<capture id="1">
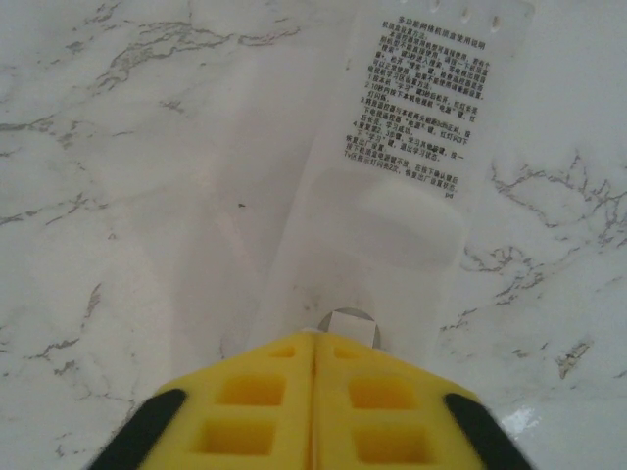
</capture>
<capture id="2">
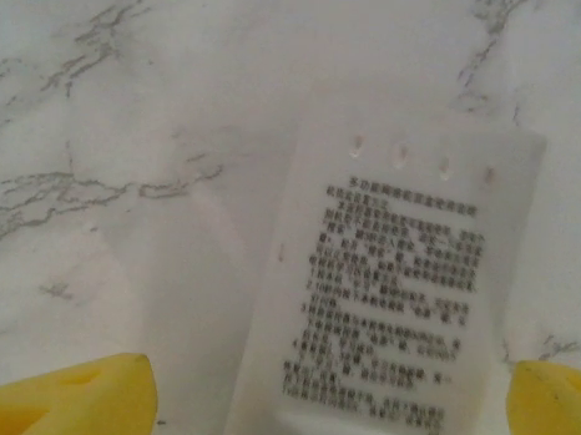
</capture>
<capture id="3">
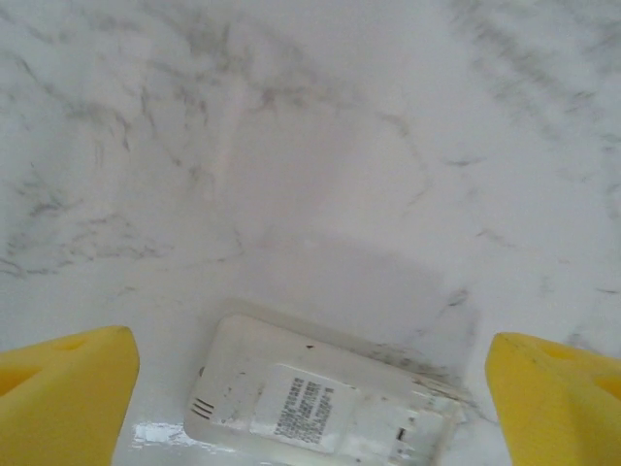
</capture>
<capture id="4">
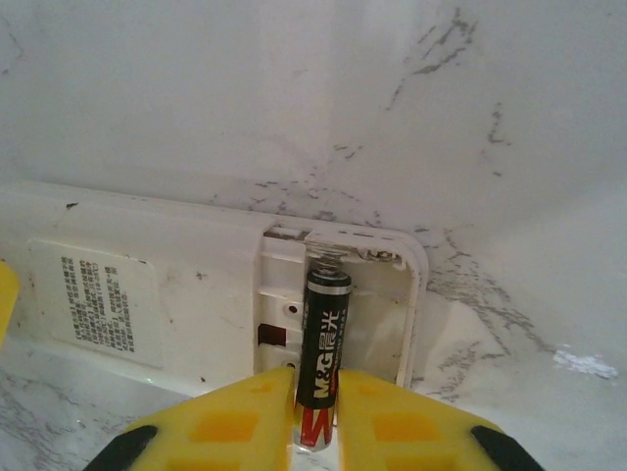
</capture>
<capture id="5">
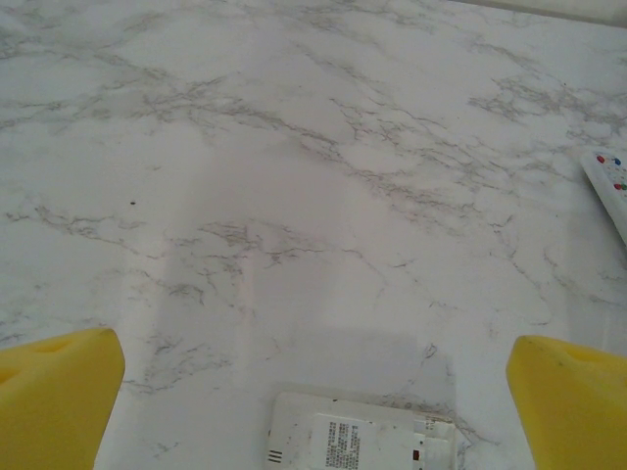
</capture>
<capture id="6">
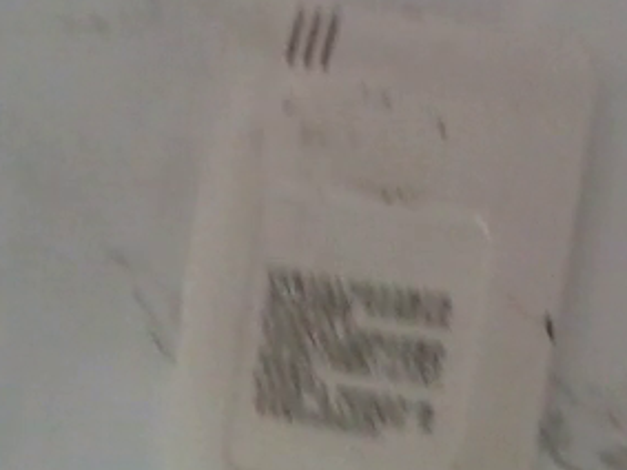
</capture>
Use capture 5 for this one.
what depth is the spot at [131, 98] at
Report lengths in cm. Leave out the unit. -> 34.2
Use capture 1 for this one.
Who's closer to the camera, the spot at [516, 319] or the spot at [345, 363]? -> spot at [345, 363]
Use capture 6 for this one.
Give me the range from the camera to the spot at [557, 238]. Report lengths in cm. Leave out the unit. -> 12.2
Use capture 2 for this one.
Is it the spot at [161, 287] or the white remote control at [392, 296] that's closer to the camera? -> white remote control at [392, 296]
